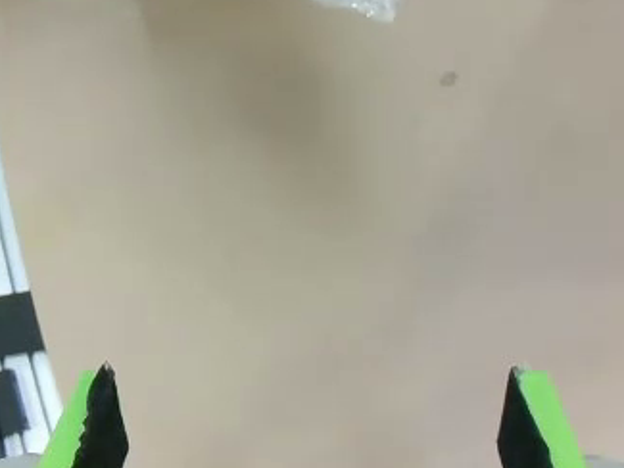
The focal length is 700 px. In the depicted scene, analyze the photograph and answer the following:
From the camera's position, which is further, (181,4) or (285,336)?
(181,4)

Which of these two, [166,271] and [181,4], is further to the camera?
[181,4]

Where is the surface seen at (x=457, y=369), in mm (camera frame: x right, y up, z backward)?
(100, -93, -467)

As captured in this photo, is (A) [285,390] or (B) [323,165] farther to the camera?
(B) [323,165]

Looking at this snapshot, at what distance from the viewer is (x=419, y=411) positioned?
0.459 meters

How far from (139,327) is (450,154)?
0.260 metres

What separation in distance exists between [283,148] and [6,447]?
1.221 ft

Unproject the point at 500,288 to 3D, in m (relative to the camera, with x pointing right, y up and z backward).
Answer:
(0.134, -0.040, -0.484)

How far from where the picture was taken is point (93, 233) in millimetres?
500

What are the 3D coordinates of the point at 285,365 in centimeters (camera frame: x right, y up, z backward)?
(-1.8, -9.0, -47.0)

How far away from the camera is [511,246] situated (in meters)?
0.494

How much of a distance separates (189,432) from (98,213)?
0.573 ft

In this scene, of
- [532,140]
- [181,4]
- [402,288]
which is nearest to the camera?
[402,288]

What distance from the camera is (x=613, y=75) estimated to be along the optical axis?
537 mm

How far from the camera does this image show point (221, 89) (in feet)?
1.755

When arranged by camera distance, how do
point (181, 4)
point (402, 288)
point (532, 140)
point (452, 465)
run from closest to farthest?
point (452, 465) < point (402, 288) < point (532, 140) < point (181, 4)

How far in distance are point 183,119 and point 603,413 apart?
38.1 centimetres

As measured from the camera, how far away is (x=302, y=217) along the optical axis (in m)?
0.502

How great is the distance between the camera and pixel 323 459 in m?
0.450

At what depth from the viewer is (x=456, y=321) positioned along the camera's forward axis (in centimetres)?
47.8

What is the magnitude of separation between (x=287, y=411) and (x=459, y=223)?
0.181m

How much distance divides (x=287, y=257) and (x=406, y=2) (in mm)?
240

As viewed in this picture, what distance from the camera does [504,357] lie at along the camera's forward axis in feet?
1.539
